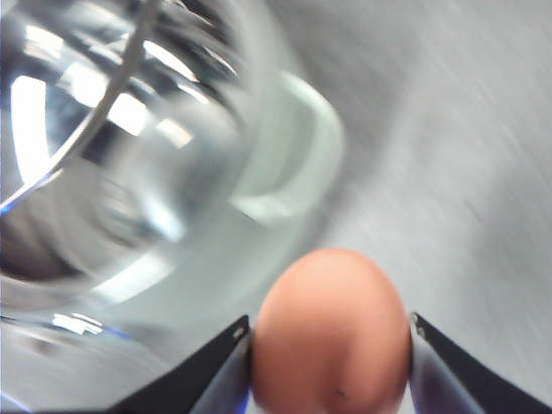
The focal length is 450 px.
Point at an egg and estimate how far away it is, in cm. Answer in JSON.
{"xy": [332, 346], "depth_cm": 10.3}
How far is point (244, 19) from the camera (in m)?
0.226
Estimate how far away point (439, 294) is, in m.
0.312
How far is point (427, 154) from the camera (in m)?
0.335
